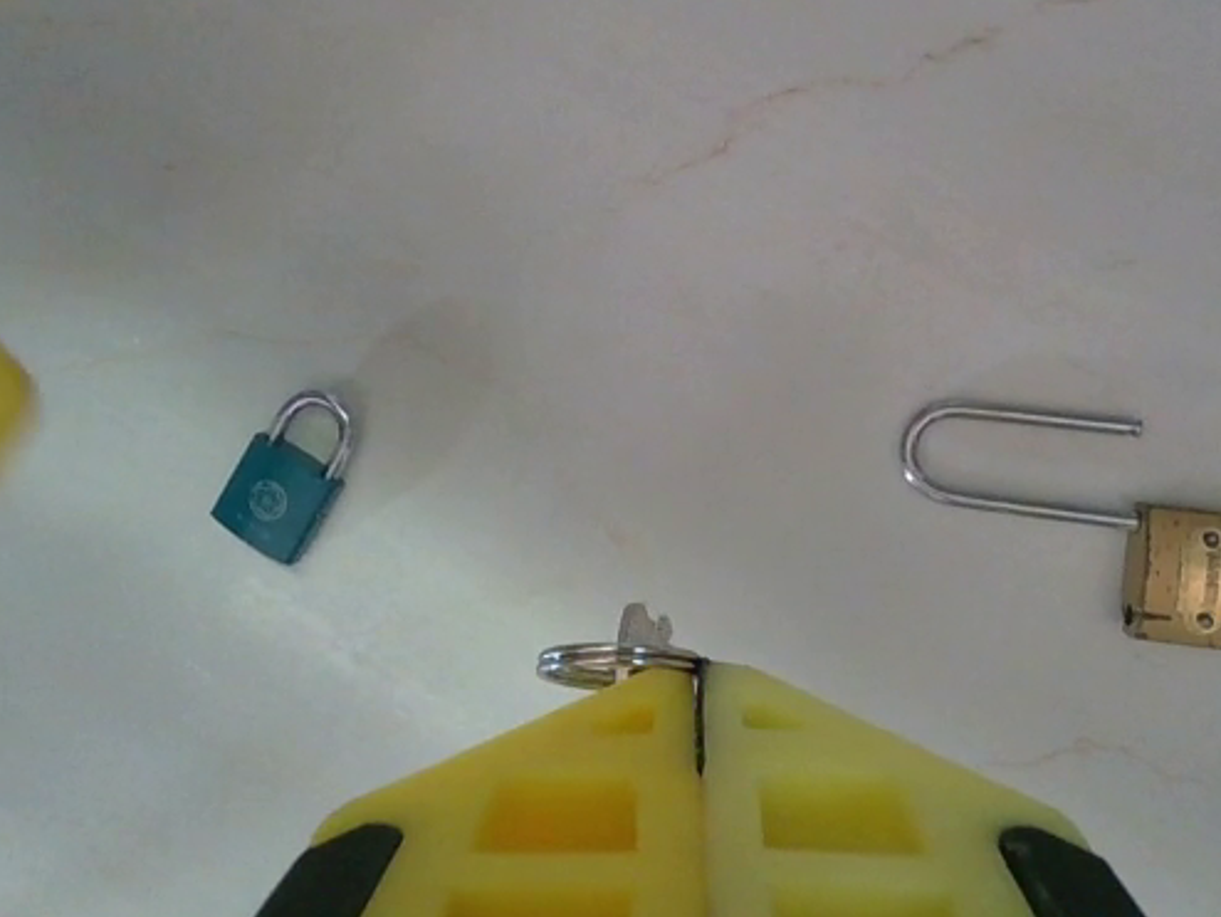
Question: Suppose the small teal padlock near x=278, y=498 was accidentally set down in the brass padlock near x=1199, y=572's spot. To return it, should it go right or left in this view?
Answer: left

Question: With columns numbered from the left edge, is the column shift that would bring the small teal padlock near x=278, y=498 to the centre positive or negative?
Answer: positive

